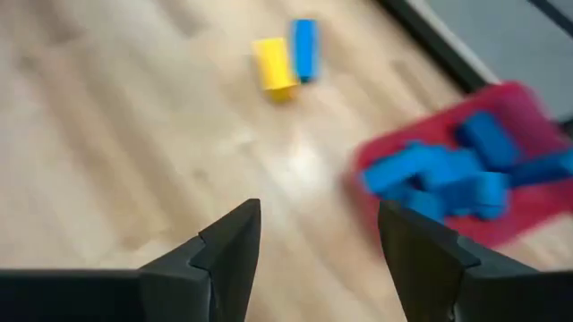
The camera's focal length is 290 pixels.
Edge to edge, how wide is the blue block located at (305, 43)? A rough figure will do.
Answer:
1 in
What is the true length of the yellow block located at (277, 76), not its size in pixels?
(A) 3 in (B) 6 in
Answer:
A
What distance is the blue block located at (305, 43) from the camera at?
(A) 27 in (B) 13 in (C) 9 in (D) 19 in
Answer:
B
